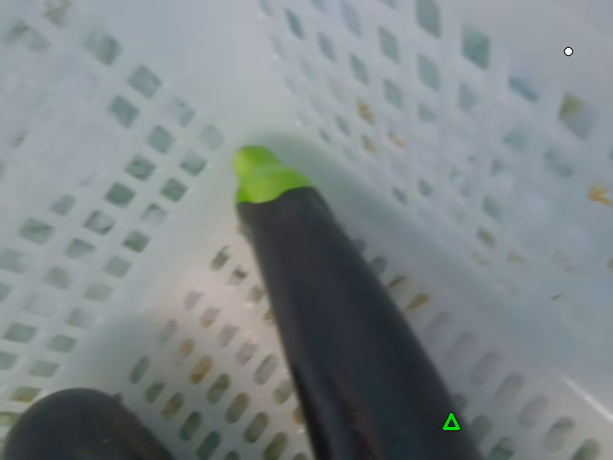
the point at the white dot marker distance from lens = 8.5 centimetres
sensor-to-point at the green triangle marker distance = 12.6 centimetres
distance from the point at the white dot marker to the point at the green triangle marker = 8.3 centimetres
